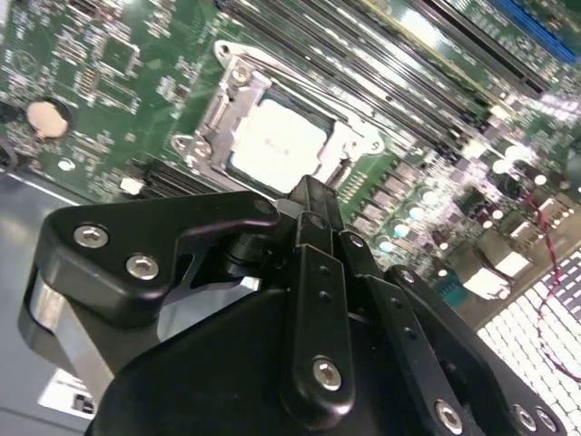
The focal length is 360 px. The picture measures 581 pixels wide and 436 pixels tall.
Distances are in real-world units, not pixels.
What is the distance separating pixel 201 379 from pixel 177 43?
0.558 feet

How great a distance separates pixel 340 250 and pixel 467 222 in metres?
0.150

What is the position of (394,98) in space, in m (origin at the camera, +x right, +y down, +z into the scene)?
(0.056, -0.063, 0.191)

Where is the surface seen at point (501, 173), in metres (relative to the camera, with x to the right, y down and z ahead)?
(0.127, -0.025, 0.213)

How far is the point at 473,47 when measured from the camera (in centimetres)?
17.5

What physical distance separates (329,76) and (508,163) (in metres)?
0.117

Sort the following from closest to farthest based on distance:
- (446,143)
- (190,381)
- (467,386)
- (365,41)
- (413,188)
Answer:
(190,381) < (467,386) < (365,41) < (446,143) < (413,188)

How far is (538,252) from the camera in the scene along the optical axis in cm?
21.4

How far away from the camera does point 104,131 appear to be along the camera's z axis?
202 millimetres

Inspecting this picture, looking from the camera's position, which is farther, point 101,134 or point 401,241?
point 401,241

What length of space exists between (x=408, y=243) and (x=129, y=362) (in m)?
0.210

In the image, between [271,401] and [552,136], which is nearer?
[271,401]

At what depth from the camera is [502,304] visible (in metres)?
0.220

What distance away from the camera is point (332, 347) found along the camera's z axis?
6.9 centimetres

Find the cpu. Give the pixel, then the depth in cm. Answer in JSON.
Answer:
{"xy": [276, 145], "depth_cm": 19.7}

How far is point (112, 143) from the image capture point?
20.5 cm

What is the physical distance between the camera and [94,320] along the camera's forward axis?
0.221 ft

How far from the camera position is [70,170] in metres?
0.214
